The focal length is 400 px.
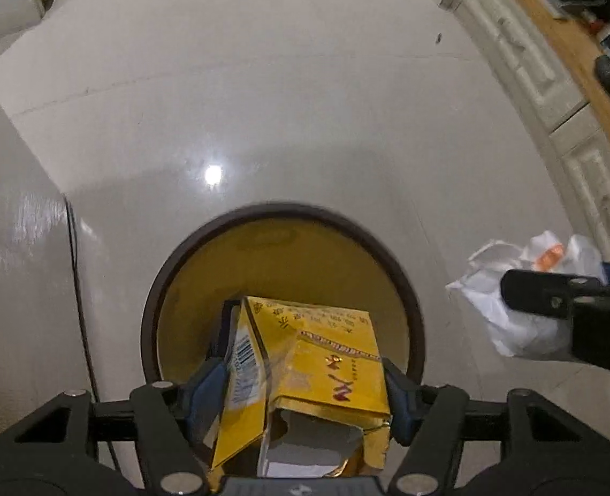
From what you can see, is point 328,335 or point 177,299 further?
point 177,299

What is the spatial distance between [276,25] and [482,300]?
81.9 cm

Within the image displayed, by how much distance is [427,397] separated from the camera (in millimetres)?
101

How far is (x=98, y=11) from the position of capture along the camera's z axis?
0.72 m

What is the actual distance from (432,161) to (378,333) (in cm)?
45.8

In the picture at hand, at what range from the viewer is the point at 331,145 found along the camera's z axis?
71.3 centimetres

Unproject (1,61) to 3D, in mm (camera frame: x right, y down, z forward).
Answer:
(-680, -438, 639)

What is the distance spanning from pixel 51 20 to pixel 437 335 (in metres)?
1.08

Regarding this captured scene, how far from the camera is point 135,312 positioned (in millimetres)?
555

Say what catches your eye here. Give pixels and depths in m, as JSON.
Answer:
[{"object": "yellow carton", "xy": [311, 366], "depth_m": 0.119}, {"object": "round bin", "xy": [402, 280], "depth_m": 0.365}]

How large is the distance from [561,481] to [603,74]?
34.78 inches

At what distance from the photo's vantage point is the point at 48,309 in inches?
15.41

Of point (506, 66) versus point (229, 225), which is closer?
point (229, 225)

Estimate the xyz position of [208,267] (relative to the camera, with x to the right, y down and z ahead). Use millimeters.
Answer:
(-97, 19, 397)

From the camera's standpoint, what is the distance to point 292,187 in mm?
669

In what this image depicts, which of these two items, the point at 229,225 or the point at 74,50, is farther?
the point at 74,50

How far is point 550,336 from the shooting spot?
147 mm

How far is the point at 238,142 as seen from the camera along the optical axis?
2.221 ft
